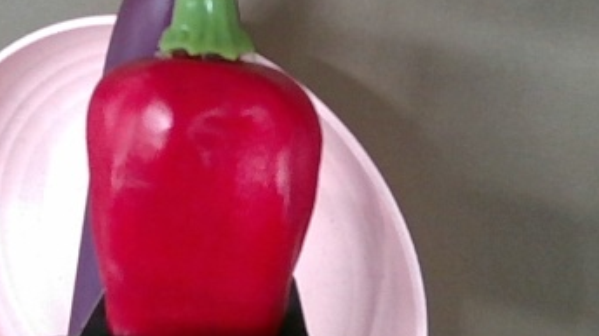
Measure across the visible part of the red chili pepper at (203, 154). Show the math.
Real span ≈ 3.9 cm
Endpoints: (89, 154), (319, 154)
Span in the image = 319 − 89 = 230 px
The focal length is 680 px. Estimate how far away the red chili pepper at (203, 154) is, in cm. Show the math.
Distance from the camera = focal length × real span ÷ span in the image = 680 × 3.9 ÷ 230 = 11.5 cm
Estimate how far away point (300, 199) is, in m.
0.114
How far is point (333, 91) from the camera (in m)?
0.227
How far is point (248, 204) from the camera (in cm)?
11.0
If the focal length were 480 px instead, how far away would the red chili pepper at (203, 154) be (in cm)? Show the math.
Distance from the camera = focal length × real span ÷ span in the image = 480 × 3.9 ÷ 230 = 8.1 cm
